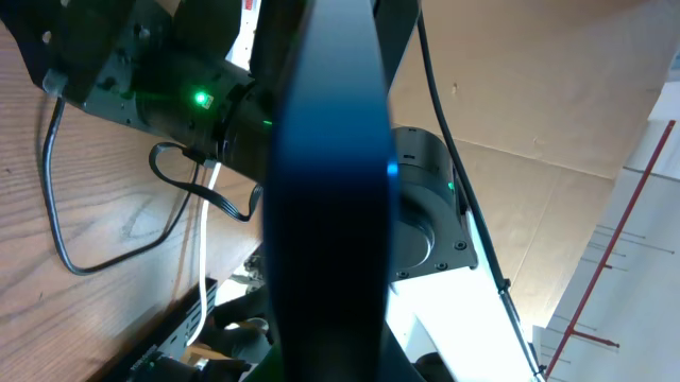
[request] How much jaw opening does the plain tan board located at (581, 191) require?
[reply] Looks like 0.119 m.
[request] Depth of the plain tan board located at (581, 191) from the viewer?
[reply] It's 0.791 m away.
